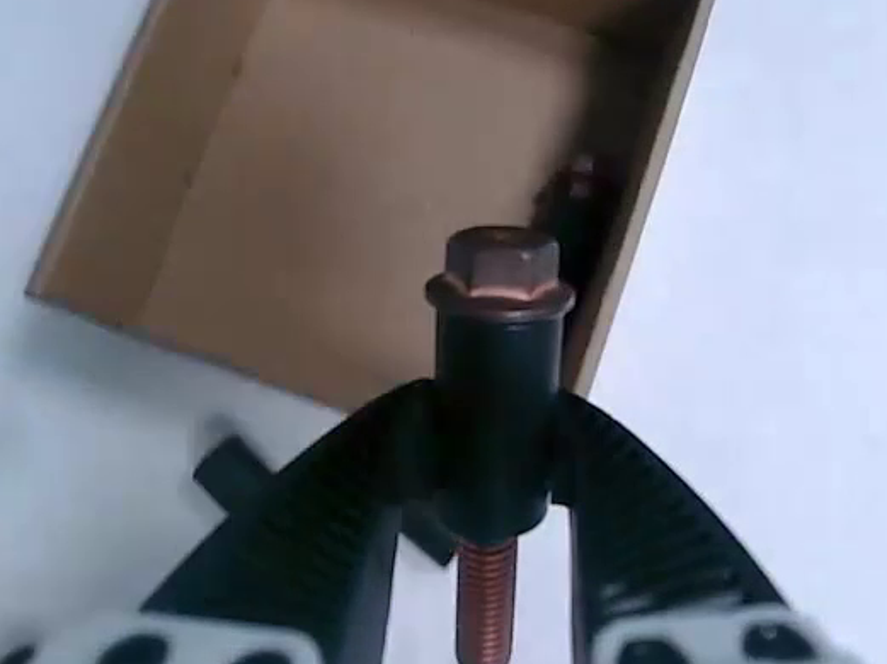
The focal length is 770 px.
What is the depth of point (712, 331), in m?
0.252
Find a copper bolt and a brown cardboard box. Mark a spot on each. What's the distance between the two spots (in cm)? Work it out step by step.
Copper bolt: at (487, 569), depth ≈ 13.9 cm
Brown cardboard box: at (370, 72), depth ≈ 27.3 cm
Difference across the image ≈ 13.8 cm
Depth difference = 27.3 − 13.9 = 13.4 cm
Straight-line distance = √(difference across the image² + depth difference²) = √(13.8² + 13.4²) = 19.2 cm
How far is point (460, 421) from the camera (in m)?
0.127
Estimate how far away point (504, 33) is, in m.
0.276
